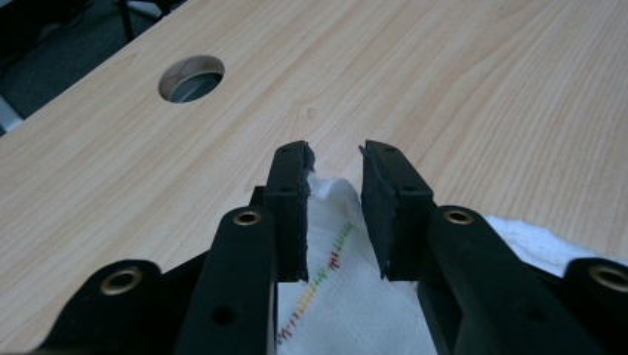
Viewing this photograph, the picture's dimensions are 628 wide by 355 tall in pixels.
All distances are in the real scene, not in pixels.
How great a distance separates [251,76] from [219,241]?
0.181 metres

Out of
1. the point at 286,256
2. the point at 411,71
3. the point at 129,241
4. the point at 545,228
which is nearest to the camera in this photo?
the point at 286,256

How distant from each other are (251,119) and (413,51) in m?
0.118

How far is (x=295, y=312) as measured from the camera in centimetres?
12.7

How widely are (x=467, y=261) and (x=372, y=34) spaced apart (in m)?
0.206

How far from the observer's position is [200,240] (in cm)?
16.2

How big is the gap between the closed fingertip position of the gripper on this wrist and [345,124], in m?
0.086

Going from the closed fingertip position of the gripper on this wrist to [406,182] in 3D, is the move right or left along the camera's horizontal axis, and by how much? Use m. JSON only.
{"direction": "right", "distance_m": 0.019}

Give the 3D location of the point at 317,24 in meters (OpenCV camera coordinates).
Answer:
(0.003, -0.117, 0.245)

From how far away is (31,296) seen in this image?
0.520 ft

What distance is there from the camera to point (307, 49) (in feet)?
0.758

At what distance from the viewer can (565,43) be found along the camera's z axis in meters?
0.200

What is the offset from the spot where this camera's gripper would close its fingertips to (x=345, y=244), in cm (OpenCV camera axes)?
(0.9, 3.3, 3.1)

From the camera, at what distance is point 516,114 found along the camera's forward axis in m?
0.176

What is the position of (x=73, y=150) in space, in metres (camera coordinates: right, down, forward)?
(-0.158, -0.018, 0.209)

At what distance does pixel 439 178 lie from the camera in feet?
0.532

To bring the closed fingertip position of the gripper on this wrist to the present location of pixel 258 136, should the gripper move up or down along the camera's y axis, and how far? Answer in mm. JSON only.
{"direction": "up", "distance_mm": 20}

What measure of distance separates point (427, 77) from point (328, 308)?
15.0 cm

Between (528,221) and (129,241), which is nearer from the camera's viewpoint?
(528,221)

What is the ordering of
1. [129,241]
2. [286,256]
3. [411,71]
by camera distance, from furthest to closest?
[411,71]
[129,241]
[286,256]

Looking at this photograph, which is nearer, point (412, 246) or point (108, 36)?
point (412, 246)

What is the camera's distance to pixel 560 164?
157 mm

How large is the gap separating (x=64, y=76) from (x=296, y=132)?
1687 millimetres

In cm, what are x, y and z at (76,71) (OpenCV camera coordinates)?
(-105.4, -47.1, 141.2)

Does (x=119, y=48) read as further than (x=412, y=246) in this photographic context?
Yes

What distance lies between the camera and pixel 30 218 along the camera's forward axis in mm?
184

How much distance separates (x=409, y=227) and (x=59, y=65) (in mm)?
1884
